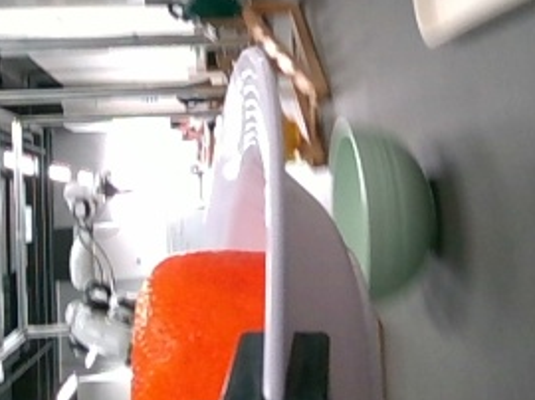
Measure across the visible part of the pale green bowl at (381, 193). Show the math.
Physical span ≈ 11.6 cm
Opposite edges: (346, 121), (413, 273)
Span in the image = √((413 − 346)² + (273 − 121)²) = 166 px
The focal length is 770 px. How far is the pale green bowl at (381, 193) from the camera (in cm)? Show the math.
Depth = focal length × physical span / span in the image = 770 × 11.6 / 166 = 53.8 cm
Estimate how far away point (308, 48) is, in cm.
105.4
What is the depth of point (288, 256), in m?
0.184
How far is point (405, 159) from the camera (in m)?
0.518
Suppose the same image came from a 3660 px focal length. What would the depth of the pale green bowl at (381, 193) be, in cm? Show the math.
Depth = focal length × physical span / span in the image = 3660 × 11.6 / 166 = 255.8 cm
